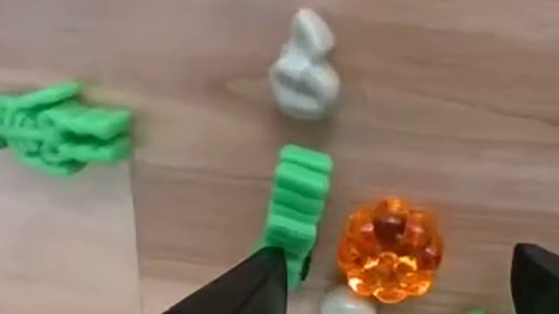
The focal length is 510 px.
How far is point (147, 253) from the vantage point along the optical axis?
0.128 metres

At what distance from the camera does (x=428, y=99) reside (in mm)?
98

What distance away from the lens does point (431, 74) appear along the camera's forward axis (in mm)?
97

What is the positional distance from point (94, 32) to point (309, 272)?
0.069 meters

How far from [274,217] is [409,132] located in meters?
0.034

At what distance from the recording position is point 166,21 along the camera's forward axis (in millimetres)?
106

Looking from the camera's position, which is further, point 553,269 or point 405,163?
point 405,163

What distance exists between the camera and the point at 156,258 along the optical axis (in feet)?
0.419

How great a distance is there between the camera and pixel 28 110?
111mm

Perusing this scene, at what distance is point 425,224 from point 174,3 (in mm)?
68

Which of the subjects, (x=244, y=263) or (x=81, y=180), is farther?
(x=81, y=180)

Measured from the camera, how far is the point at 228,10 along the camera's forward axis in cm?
10.2

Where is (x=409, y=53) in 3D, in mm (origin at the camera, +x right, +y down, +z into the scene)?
(25, -20, 96)

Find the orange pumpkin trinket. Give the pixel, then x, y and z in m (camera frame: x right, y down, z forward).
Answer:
(388,249), at (0.023, 0.019, 0.104)

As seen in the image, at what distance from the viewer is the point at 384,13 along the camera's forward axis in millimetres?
95

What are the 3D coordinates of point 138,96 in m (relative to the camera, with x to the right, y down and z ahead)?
(-0.029, -0.013, 0.113)
